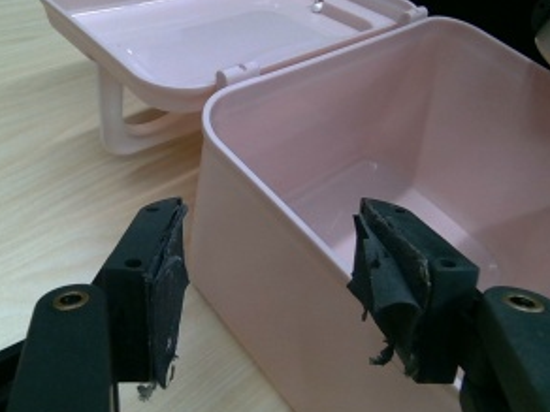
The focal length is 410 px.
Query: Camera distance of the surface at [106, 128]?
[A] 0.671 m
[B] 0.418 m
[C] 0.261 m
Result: C
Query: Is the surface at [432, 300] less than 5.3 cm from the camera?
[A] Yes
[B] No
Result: B
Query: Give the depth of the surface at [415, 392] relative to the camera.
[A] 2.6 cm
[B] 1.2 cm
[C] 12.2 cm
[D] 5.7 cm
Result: C
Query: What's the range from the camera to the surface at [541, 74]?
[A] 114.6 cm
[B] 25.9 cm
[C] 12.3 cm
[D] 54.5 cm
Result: B
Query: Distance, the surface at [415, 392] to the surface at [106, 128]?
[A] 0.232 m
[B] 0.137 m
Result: A
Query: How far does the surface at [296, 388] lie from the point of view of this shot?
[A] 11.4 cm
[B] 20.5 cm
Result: B
